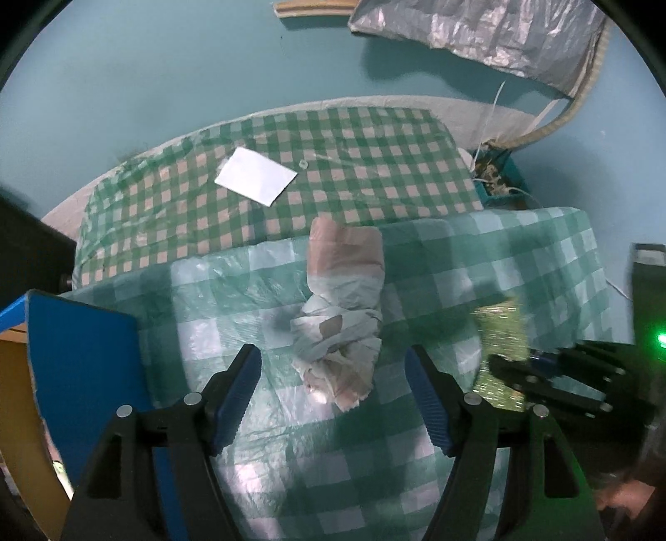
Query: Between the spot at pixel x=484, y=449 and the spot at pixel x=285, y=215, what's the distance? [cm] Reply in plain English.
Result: The distance separating the spot at pixel x=484, y=449 and the spot at pixel x=285, y=215 is roughly 55.8 cm.
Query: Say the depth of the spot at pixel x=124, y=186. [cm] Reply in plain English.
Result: In camera coordinates, the spot at pixel x=124, y=186 has a depth of 53.4 cm.
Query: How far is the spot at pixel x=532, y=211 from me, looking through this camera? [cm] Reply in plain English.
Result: Measured from the camera, the spot at pixel x=532, y=211 is 22.7 cm away.
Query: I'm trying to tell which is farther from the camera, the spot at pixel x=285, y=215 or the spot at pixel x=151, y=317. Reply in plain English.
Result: Of the spot at pixel x=285, y=215 and the spot at pixel x=151, y=317, the one sitting further away is the spot at pixel x=285, y=215.
